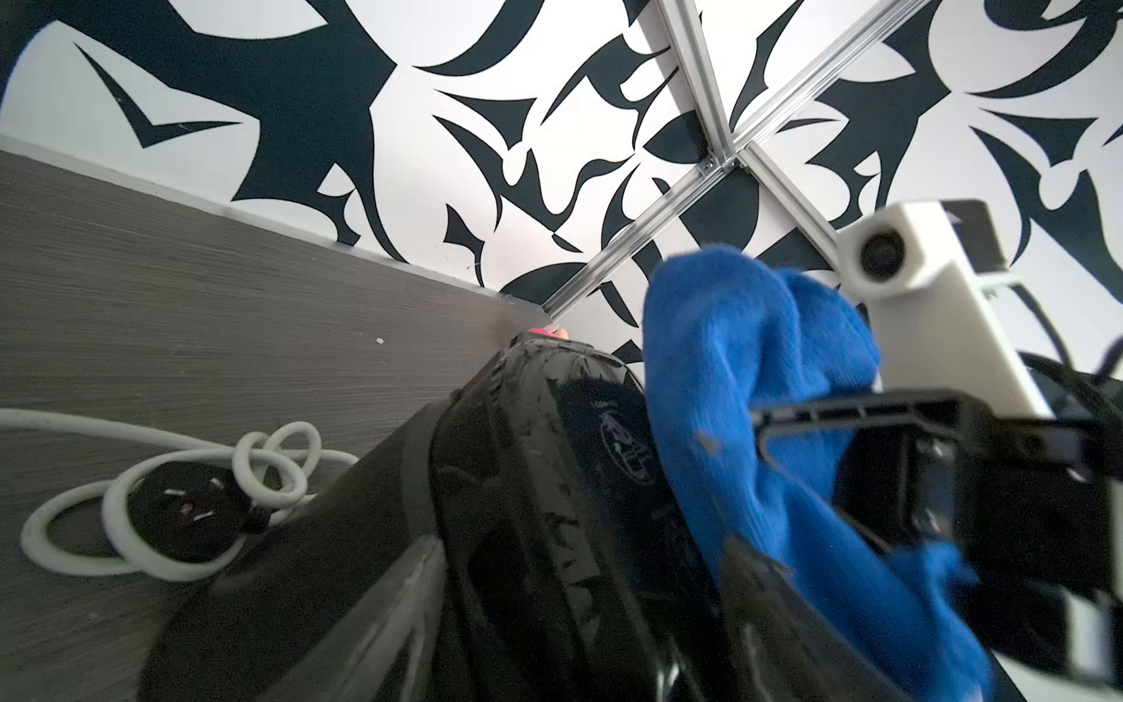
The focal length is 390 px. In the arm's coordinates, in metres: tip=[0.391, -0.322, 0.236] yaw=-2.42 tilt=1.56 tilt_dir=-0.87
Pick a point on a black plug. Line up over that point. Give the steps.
Black plug: at (183, 504)
Where the gripper would land: below the picture
Gap right in the picture ≈ -0.079 m
Gap up in the picture ≈ 0.076 m
Picture right, in the arm's axes = (cos(yaw), sin(yaw)) = (cos(-2.42), sin(-2.42)) = (-0.751, -0.661)
Picture up, in the arm's axes = (-sin(yaw), cos(yaw)) = (0.661, -0.751)
Move = gap right · picture right + gap up · picture up = -0.079 · (-0.751, -0.661) + 0.076 · (0.661, -0.751) = (0.110, -0.005) m
Target = tip + move = (0.391, -0.322) + (0.110, -0.005) = (0.501, -0.327) m
Length of the move = √(0.110² + (-0.005)²) = 0.110 m
Lined up before moving (within 0.02 m)? 0.110 ≥ 0.02, so no
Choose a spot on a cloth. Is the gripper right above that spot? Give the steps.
Cloth: at (729, 364)
Where the gripper would land: below the picture
Gap right in the picture ≈ 0.001 m
Gap up in the picture ≈ 0.026 m
Picture right, in the arm's axes = (cos(yaw), sin(yaw)) = (cos(-2.42), sin(-2.42)) = (-0.751, -0.661)
Picture up, in the arm's axes = (-sin(yaw), cos(yaw)) = (0.661, -0.751)
Move = gap right · picture right + gap up · picture up = 0.001 · (-0.751, -0.661) + 0.026 · (0.661, -0.751) = (0.016, -0.020) m
Target = tip + move = (0.391, -0.322) + (0.016, -0.020) = (0.407, -0.342) m
Length of the move = √(0.016² + (-0.020)²) = 0.026 m
Lined up (within 0.02 m)? 0.026 ≥ 0.02, so no
